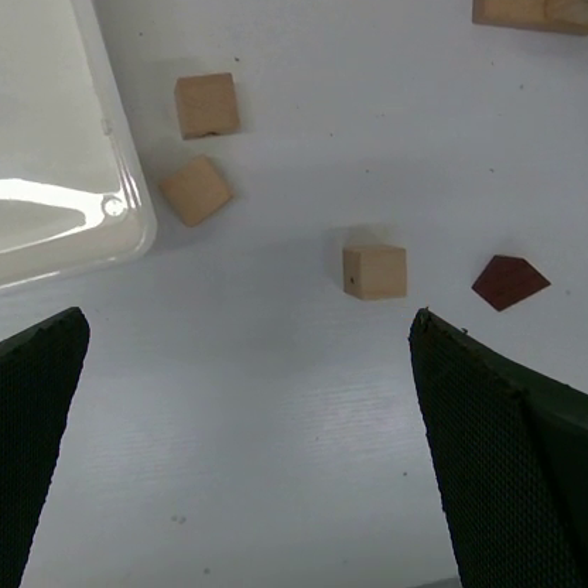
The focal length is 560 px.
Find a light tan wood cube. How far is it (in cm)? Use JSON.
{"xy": [205, 98], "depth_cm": 30.0}
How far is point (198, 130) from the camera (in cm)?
30.2
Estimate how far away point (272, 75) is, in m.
0.335
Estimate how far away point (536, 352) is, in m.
0.393
